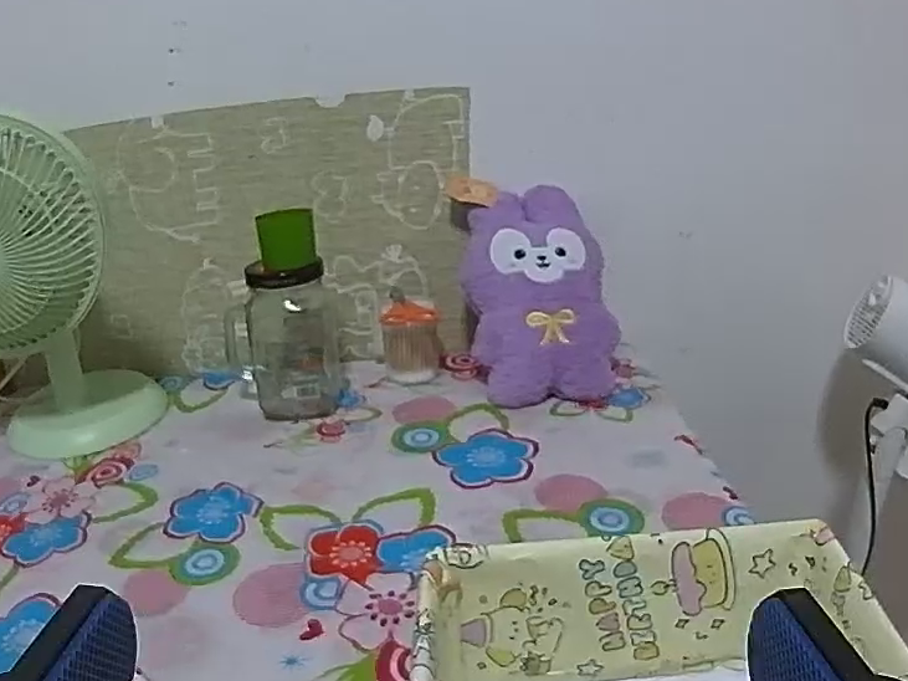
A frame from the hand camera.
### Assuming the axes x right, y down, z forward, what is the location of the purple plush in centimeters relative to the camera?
(8.6, -9.6, 70.4)

